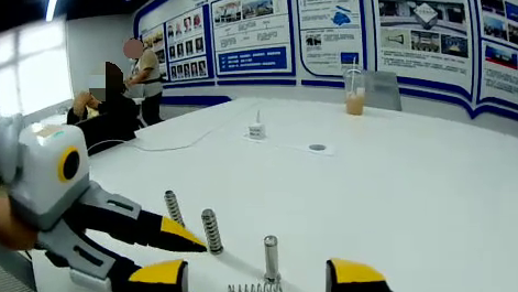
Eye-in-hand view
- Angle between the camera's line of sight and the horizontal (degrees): 20
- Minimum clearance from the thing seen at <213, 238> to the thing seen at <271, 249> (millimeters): 65
